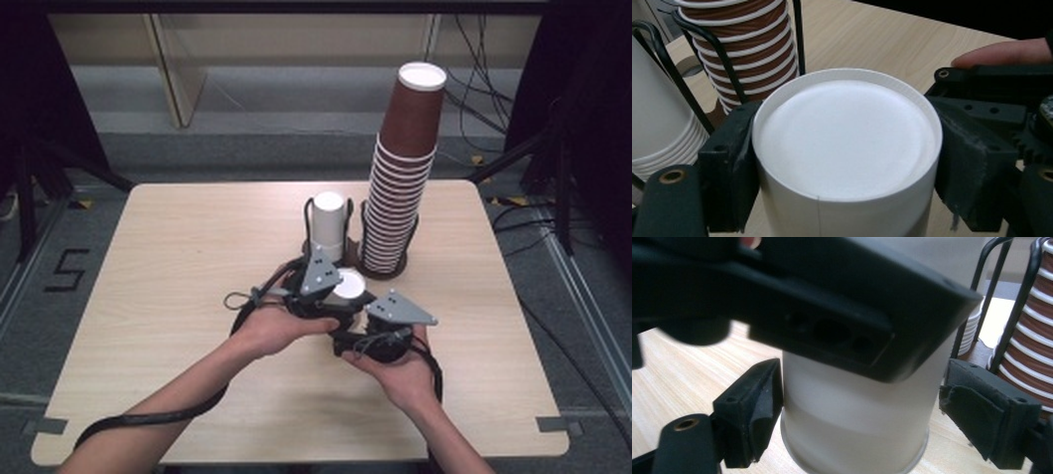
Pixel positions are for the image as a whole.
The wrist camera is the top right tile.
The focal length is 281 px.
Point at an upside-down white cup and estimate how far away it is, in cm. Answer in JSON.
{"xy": [847, 139], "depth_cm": 8.0}
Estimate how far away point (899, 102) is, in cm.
9.0
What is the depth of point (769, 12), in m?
0.21
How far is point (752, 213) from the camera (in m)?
0.23
